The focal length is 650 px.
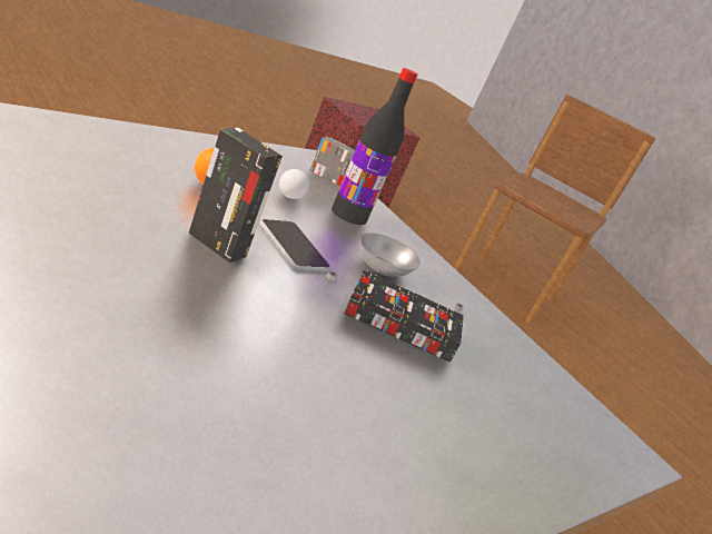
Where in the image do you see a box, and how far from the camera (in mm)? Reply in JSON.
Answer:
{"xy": [234, 194], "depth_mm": 935}

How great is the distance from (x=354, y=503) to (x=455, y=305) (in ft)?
1.751

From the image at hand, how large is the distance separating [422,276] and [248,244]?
0.351m

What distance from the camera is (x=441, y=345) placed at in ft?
3.143

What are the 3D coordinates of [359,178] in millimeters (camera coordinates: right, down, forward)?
(7, -166, 1232)

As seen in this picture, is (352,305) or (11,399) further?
(352,305)

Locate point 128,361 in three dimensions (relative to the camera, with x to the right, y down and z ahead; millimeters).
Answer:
(-247, 102, 711)

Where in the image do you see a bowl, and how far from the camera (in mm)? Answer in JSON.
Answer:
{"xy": [387, 254], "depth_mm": 1184}

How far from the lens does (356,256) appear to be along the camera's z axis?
3.787 feet

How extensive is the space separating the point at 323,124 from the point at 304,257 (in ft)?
6.410

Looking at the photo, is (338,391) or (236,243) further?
(236,243)

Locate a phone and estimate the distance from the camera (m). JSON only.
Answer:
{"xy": [295, 246], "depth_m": 1.078}

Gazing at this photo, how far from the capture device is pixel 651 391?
2667 millimetres

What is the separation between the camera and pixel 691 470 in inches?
88.79

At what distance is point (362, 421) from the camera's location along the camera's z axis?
77.5cm

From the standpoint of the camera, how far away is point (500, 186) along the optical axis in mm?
2699

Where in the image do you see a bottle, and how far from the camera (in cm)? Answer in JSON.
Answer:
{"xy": [374, 156], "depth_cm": 120.9}

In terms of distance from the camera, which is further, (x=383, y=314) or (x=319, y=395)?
(x=383, y=314)

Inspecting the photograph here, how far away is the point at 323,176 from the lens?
4.689 ft

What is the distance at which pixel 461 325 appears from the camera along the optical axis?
0.999m

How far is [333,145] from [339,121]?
1465 millimetres
